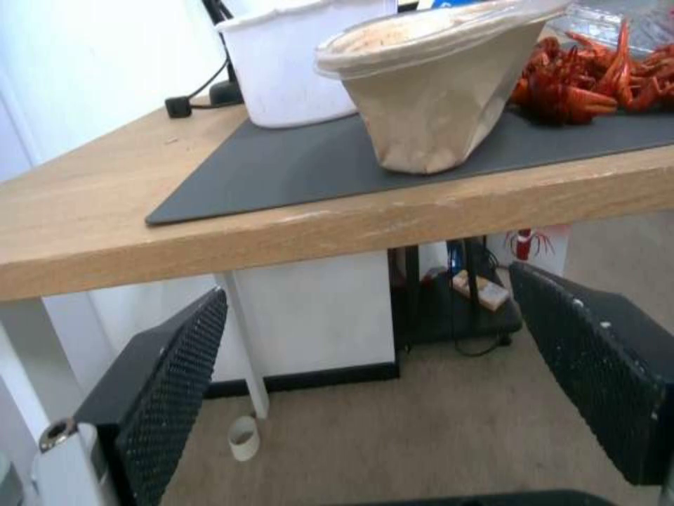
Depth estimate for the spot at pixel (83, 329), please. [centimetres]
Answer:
99.8 cm
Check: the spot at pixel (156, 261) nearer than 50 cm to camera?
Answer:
yes
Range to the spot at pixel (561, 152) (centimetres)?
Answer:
21.0 cm
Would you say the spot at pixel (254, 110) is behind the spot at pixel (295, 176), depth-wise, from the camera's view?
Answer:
yes
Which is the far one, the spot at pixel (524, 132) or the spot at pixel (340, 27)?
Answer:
the spot at pixel (340, 27)
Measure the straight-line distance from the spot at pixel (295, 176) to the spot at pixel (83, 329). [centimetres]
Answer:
104.8 cm
